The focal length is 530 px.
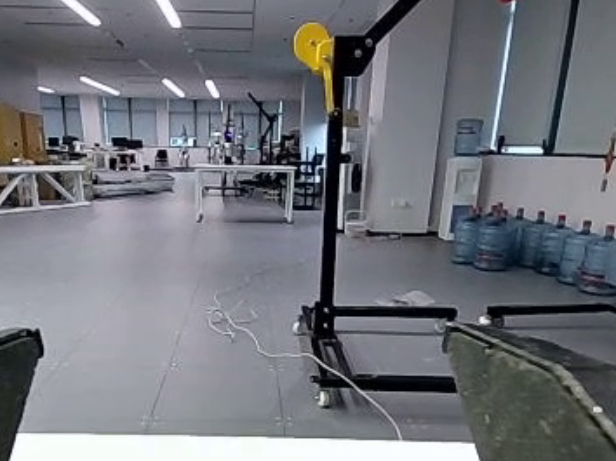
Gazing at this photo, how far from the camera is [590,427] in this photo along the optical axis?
6.6 cm

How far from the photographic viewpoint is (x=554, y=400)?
7.3cm

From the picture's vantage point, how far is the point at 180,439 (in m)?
0.396

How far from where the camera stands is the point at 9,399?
8.0 cm

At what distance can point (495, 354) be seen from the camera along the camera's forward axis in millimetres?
87

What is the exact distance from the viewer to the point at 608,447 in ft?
0.209

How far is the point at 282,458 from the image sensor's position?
38.5 centimetres

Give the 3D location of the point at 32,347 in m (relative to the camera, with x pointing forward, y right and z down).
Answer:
(0.090, -0.051, 0.021)

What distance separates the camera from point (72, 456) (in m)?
0.360

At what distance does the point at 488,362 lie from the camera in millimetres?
89
